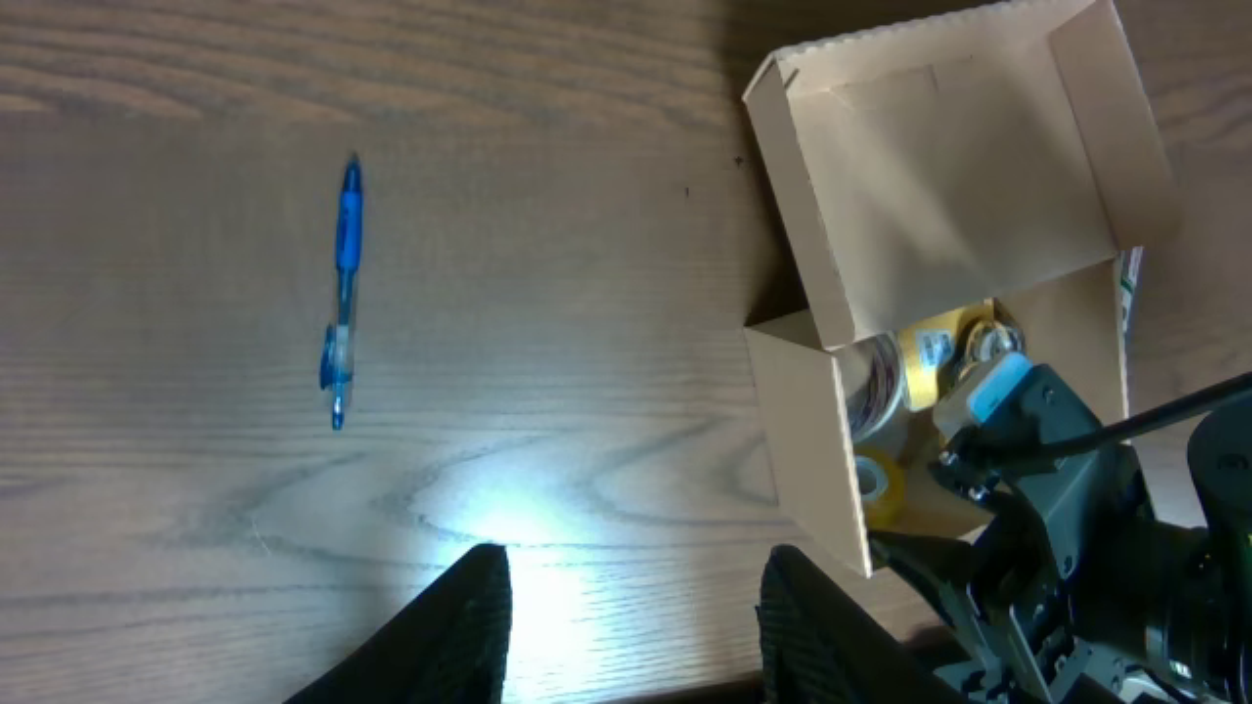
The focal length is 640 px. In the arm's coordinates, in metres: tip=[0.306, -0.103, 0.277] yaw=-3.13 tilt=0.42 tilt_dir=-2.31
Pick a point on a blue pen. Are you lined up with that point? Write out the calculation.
Blue pen: pixel (345, 294)
Spot straight below the gripper: (484, 336)
Gap right in the image ≈ -0.074 m
Gap up in the image ≈ 0.025 m
Image right, in the arm's axes = (cos(yaw), sin(yaw)) = (cos(-3.13), sin(-3.13)) = (-1.000, -0.012)
Image up, in the arm's axes = (-sin(yaw), cos(yaw)) = (0.012, -1.000)
Move = gap right × image right + gap up × image up = -0.074 × (-1.000, -0.012) + 0.025 × (0.012, -1.000) = (0.074, -0.024) m
New position = tip + move = (0.306, -0.103) + (0.074, -0.024) = (0.380, -0.127) m
Distance to move = √(0.074² + (-0.024)²) = 0.078 m
Lined up (within 0.02 m)? 0.078 ≥ 0.02, so no
